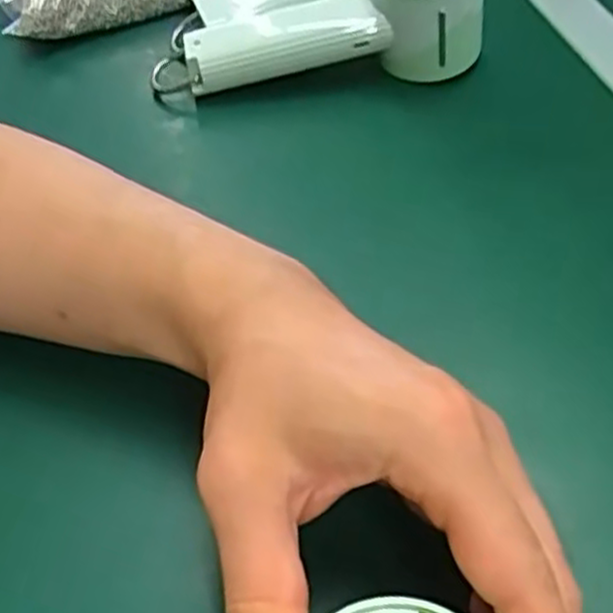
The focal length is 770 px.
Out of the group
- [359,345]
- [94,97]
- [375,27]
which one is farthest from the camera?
[94,97]

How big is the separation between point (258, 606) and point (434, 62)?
1.124ft

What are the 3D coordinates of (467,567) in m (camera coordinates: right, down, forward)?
(0.042, 0.068, 0.203)

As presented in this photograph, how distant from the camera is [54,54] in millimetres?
503

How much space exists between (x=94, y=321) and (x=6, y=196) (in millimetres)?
60

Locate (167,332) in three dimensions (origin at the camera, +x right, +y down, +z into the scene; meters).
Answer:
(-0.049, 0.009, 0.269)

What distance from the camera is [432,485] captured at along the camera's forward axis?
0.20m

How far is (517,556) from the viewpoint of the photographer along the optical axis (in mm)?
198

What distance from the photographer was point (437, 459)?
0.20 m

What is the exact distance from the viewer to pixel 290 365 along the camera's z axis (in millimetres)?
231

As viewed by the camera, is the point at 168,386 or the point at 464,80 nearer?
the point at 168,386

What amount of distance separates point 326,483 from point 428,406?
3.7 centimetres

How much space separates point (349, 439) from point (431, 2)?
288 millimetres

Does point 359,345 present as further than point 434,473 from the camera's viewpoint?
Yes

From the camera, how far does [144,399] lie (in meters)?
0.33

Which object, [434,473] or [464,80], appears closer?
[434,473]

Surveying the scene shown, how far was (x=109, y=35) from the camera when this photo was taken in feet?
1.66

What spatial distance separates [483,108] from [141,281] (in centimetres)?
26.2

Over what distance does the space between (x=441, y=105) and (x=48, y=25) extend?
0.811 feet

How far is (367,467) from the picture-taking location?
0.21 meters

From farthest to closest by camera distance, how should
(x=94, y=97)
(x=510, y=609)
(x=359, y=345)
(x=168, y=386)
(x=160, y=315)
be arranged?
1. (x=94, y=97)
2. (x=168, y=386)
3. (x=160, y=315)
4. (x=359, y=345)
5. (x=510, y=609)

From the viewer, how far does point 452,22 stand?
1.385ft

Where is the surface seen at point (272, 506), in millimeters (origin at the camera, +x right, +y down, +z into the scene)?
(-10, 56, 215)
